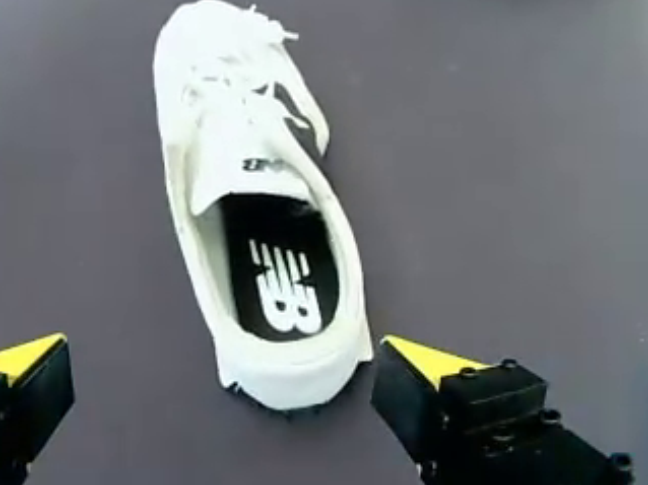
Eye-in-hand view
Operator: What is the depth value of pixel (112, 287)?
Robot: I'd estimate 26.9 centimetres.
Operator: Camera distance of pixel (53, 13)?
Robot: Looks like 34.7 centimetres.
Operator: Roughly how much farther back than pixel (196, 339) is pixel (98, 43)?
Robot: 6.9 centimetres farther.
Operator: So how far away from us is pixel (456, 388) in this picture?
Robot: Somewhere near 8.2 centimetres.
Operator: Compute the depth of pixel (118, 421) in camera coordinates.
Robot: I'd estimate 24.3 centimetres.
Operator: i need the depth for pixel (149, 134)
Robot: Estimated at 30.3 centimetres.
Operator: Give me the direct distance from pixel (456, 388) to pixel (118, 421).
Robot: It's about 24.2 centimetres.
